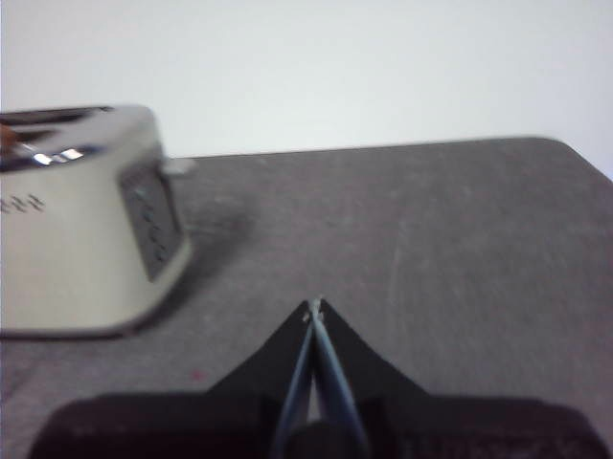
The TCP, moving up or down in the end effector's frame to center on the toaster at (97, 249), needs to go 6.9 cm down.
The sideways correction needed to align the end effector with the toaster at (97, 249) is 17.4 cm left.
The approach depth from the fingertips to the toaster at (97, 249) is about 21.4 cm.
